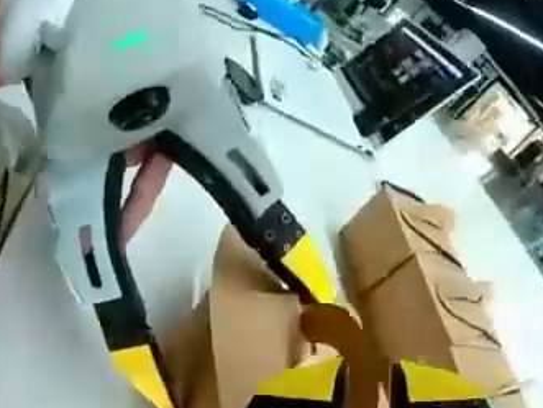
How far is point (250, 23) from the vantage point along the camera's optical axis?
793mm

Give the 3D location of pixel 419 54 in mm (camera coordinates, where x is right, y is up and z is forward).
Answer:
(296, 321, 634)

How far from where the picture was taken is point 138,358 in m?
0.138

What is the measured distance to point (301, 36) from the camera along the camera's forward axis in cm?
92.2

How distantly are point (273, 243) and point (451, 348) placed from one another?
0.164 metres

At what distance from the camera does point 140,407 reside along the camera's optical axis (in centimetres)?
17.0

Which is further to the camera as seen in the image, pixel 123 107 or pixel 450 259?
pixel 450 259

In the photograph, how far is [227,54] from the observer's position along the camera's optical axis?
583mm

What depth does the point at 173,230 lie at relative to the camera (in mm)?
277

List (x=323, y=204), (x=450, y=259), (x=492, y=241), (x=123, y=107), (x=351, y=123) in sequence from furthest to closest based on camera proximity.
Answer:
(x=492, y=241) > (x=351, y=123) > (x=323, y=204) > (x=450, y=259) > (x=123, y=107)

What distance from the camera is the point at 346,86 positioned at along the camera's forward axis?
758 millimetres

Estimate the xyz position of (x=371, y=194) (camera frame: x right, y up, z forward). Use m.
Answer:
(0.156, 0.015, 0.523)

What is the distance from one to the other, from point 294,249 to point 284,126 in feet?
1.216

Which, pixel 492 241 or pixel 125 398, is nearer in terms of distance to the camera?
pixel 125 398

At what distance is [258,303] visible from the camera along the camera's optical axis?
165 millimetres

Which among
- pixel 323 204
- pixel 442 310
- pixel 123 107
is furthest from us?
pixel 323 204

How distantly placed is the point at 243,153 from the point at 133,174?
0.532 ft

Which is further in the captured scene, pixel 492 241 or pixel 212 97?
pixel 492 241

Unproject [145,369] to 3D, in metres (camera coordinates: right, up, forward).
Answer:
(-0.063, -0.073, 0.139)

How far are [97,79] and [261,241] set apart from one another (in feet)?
0.363

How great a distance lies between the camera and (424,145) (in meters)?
0.980

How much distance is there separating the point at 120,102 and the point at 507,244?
1.013 meters

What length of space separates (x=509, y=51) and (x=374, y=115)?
502.4 cm
